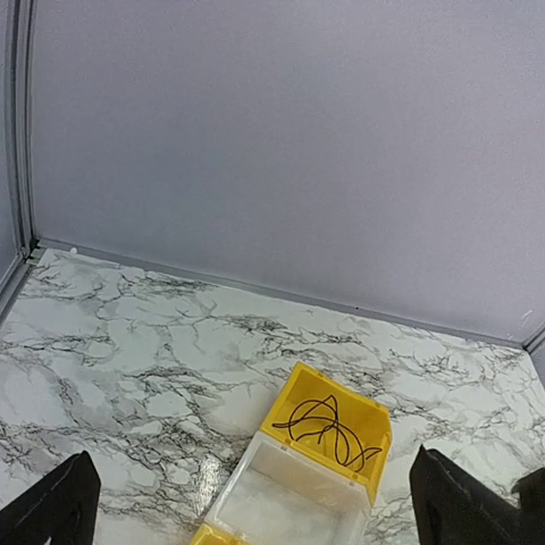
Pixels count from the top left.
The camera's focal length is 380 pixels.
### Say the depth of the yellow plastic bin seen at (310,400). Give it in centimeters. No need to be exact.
About 47 cm.

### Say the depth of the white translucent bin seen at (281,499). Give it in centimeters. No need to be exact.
About 42 cm.

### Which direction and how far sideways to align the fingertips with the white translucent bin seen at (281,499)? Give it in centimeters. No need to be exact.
Right 3 cm.

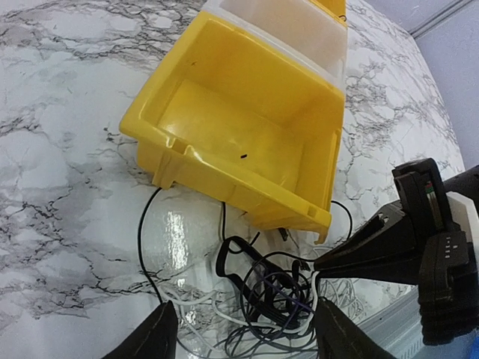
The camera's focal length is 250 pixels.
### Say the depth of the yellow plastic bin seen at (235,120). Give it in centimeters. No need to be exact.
About 24 cm.

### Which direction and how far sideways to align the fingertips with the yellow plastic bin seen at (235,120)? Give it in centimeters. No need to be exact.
Left 1 cm.

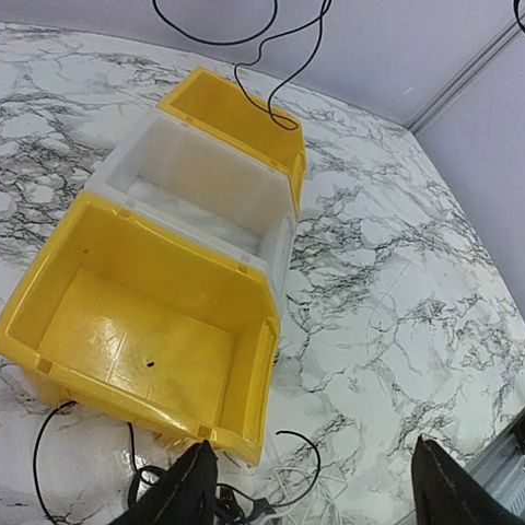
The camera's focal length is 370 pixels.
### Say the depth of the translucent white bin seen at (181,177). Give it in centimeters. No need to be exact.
About 33 cm.

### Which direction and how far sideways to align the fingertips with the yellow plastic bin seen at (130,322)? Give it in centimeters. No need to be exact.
Left 14 cm.

